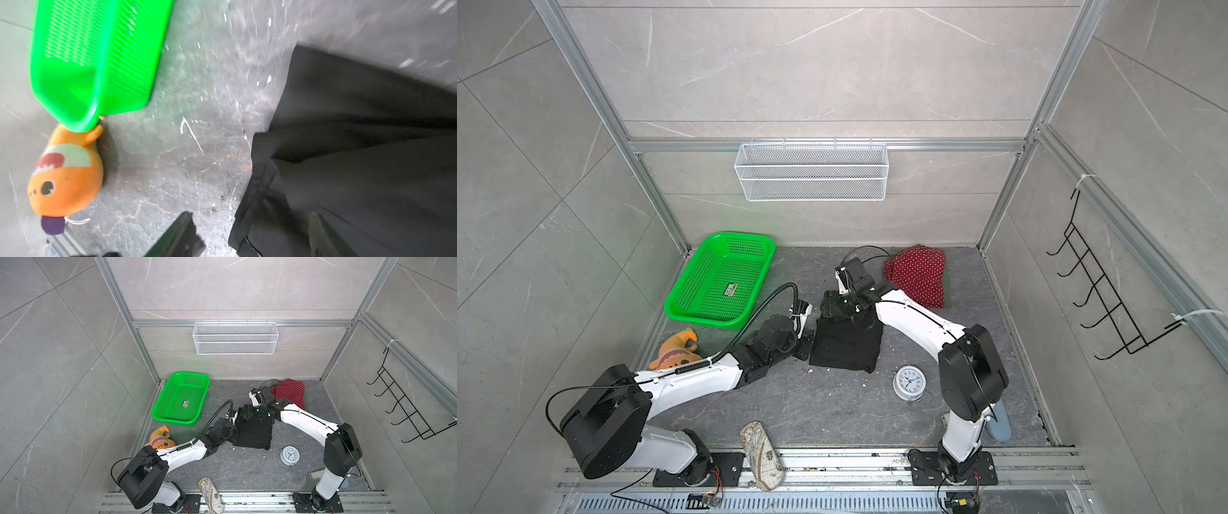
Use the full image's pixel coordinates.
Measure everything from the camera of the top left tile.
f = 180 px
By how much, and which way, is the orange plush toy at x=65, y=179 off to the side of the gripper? Left: 31.8 cm
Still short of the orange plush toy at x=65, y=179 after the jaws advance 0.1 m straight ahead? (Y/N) Y
